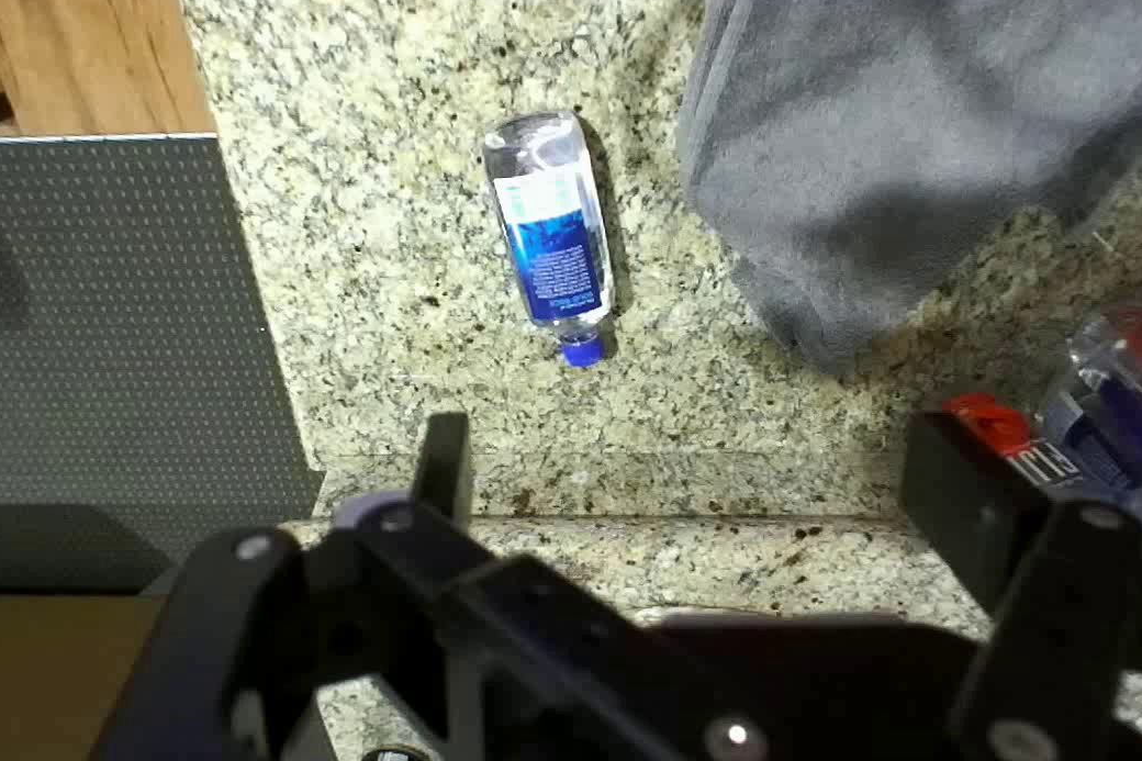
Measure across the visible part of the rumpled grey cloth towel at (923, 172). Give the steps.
Actual size ~ 26.1 cm
Opposite edges: (681, 172), (1127, 172)
Size in pixels = 1127 - 681 = 446 px
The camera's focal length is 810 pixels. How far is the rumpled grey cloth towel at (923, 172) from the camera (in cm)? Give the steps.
Distance = focal length * actual size / size in pixels = 810 * 26.1 / 446 = 47.4 cm
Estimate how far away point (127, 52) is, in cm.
133.7
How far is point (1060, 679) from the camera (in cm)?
7.7
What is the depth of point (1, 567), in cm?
214.1
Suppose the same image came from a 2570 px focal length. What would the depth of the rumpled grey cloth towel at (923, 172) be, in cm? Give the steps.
Distance = focal length * actual size / size in pixels = 2570 * 26.1 / 446 = 150.4 cm
